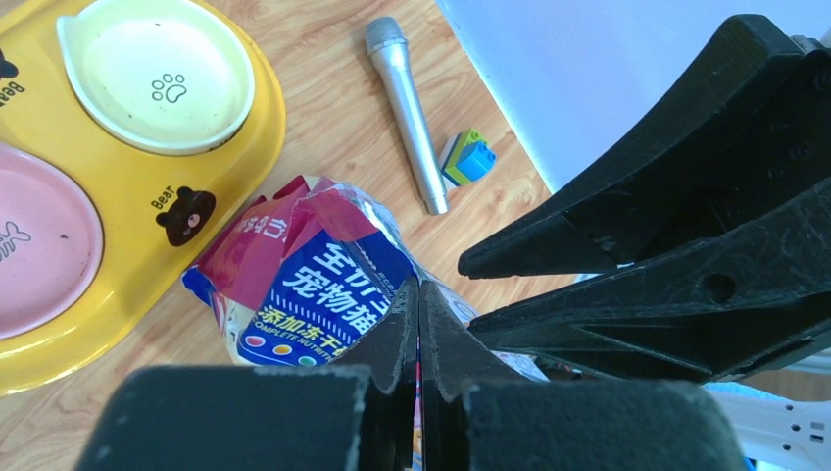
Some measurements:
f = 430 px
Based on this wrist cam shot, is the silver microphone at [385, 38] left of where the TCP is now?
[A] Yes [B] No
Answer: A
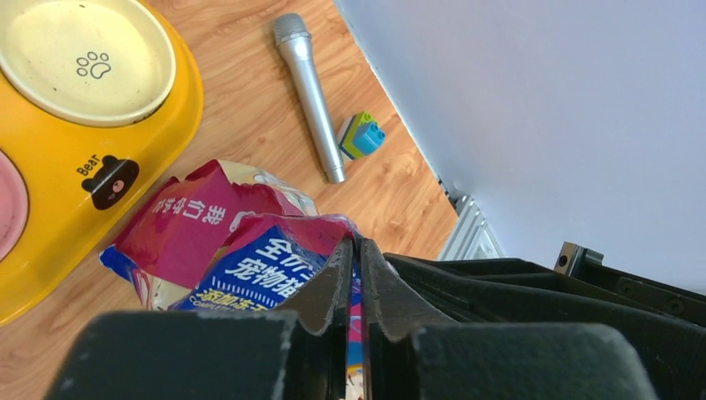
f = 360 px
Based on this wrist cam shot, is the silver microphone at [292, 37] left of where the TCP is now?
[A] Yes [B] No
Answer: A
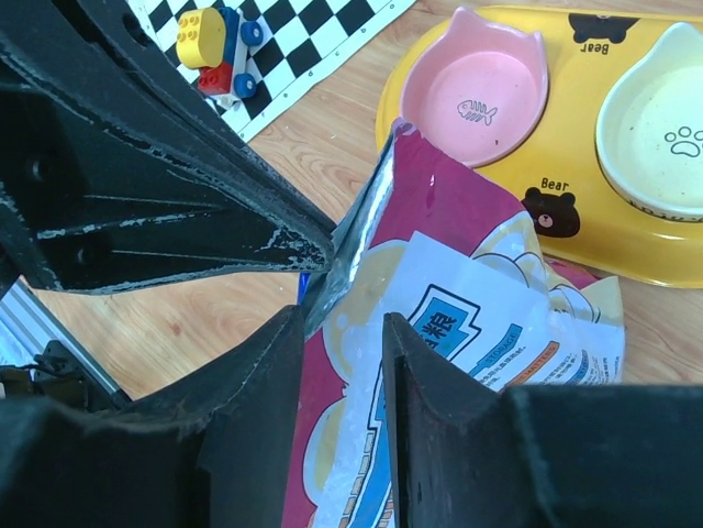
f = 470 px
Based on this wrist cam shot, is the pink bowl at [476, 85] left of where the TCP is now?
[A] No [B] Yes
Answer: A
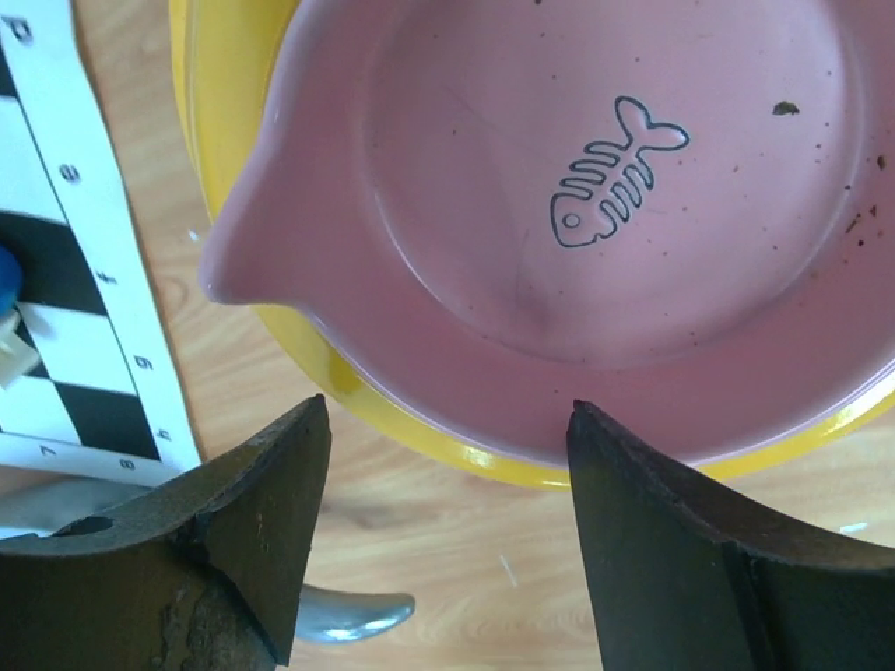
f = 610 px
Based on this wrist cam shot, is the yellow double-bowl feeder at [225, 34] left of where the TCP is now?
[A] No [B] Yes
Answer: B
